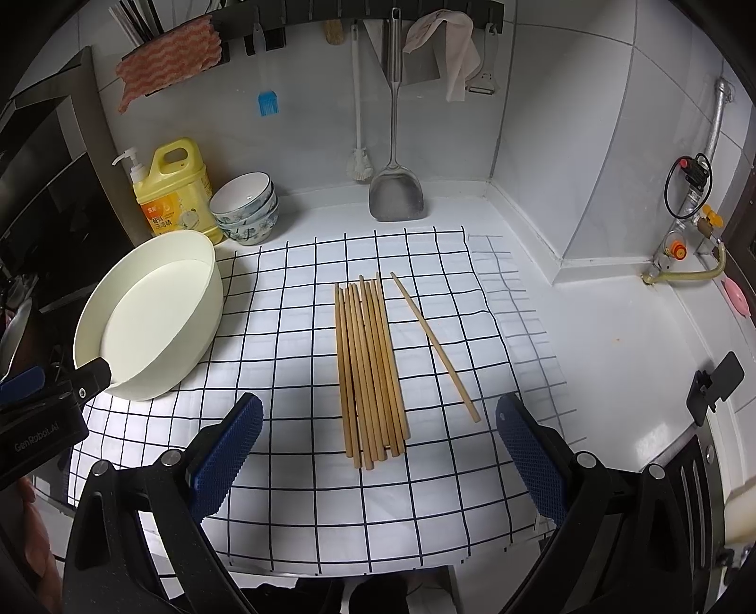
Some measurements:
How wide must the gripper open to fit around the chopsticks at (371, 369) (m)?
0.067 meters
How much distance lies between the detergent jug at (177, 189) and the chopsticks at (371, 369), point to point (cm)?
42.4 centimeters
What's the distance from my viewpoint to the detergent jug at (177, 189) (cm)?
35.8 centimeters
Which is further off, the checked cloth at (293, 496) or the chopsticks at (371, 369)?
the chopsticks
